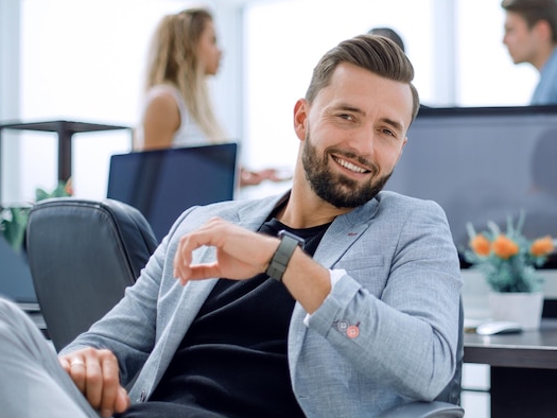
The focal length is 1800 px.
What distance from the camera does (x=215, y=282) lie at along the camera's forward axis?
339 centimetres

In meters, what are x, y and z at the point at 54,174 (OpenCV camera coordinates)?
(-1.35, -0.21, 10.85)

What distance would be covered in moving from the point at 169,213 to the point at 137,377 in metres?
1.89

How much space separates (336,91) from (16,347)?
1158 mm

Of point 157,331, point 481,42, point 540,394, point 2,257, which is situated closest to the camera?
point 157,331

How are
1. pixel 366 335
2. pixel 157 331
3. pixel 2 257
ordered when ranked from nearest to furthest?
pixel 366 335 < pixel 157 331 < pixel 2 257

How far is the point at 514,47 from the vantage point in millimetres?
7327

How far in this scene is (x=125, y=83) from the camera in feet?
37.6

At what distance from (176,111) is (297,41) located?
16.5 feet

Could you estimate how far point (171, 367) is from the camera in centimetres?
333

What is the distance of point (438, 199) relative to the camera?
195 inches

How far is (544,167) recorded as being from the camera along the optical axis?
193 inches

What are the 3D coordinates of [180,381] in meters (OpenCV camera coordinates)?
(-0.18, 0.31, 3.24)

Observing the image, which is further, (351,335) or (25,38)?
(25,38)

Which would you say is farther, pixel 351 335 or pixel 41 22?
pixel 41 22

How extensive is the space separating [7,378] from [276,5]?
9927 mm

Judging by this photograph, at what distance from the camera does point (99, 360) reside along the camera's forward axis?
9.75 feet

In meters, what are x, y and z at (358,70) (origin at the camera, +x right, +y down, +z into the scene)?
(0.15, -0.26, 3.39)

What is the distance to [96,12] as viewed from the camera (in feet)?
36.5

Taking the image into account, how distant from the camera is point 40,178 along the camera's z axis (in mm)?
10724

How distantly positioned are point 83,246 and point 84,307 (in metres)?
0.16

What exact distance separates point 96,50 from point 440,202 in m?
6.42

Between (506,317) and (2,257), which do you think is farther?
(2,257)
